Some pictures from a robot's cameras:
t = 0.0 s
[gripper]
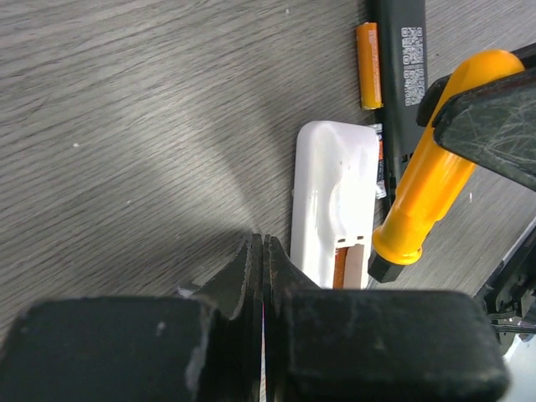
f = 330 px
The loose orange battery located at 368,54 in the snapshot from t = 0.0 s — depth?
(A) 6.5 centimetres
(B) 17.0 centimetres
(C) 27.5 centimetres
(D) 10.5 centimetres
B
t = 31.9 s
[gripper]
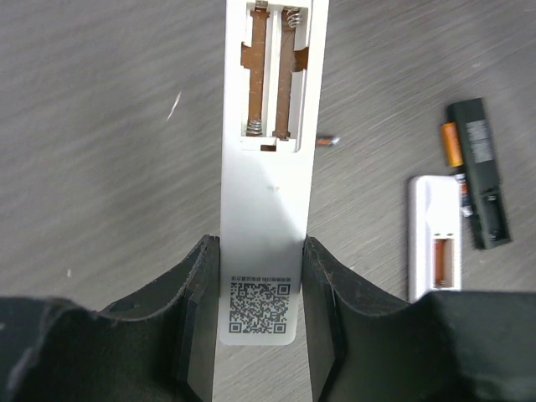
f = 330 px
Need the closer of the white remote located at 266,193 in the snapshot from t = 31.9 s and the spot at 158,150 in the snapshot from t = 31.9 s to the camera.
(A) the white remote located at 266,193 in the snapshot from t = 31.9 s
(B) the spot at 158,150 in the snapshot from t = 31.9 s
A
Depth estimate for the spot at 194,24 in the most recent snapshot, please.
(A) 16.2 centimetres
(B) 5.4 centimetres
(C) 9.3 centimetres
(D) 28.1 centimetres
D
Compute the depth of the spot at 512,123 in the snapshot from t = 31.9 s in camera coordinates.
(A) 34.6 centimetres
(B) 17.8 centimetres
A
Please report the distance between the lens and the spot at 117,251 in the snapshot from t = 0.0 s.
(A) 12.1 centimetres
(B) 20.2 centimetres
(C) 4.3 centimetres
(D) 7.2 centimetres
A
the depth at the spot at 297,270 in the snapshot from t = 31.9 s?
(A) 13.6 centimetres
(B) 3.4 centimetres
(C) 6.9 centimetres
A
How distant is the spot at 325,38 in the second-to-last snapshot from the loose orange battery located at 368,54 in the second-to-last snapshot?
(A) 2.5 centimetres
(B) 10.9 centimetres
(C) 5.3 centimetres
A
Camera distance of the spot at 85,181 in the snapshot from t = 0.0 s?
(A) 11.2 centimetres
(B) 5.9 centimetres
A
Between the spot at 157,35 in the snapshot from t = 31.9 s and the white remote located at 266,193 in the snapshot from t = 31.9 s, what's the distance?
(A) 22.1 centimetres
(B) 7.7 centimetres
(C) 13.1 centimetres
A
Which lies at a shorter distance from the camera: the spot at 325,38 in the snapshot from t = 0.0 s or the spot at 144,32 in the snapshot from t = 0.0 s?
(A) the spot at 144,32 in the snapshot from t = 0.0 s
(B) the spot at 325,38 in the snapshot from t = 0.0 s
A
